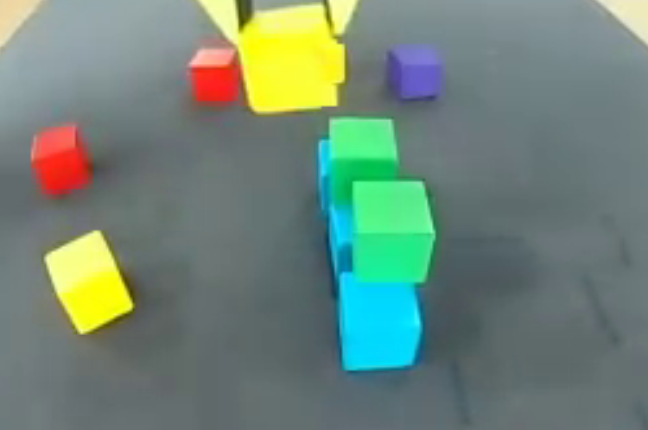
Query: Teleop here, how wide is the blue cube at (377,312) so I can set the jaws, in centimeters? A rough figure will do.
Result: I'd estimate 3 centimeters.
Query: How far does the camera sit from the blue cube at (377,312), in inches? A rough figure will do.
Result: About 8 inches from the camera.
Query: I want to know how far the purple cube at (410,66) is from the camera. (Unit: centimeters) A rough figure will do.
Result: Estimated at 34 centimeters.
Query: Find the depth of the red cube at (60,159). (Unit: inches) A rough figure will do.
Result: Estimated at 12 inches.
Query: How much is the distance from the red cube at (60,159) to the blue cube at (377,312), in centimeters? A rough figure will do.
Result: Roughly 22 centimeters in a straight line.
